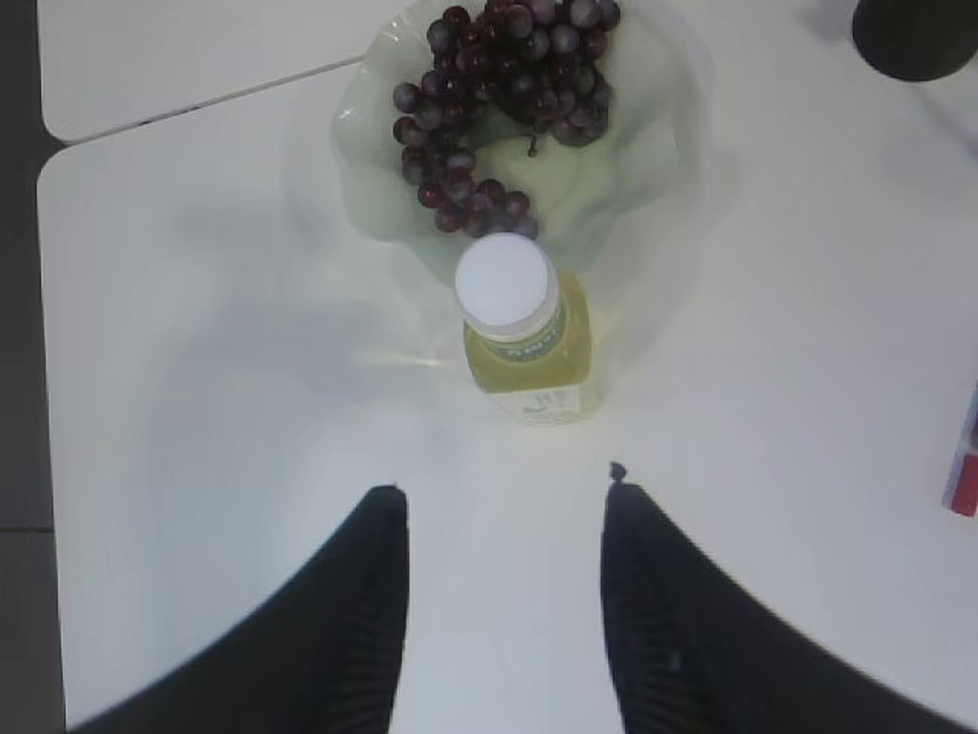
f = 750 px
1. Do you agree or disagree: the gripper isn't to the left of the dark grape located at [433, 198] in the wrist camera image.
agree
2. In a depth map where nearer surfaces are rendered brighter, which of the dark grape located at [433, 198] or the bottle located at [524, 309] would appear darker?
the dark grape
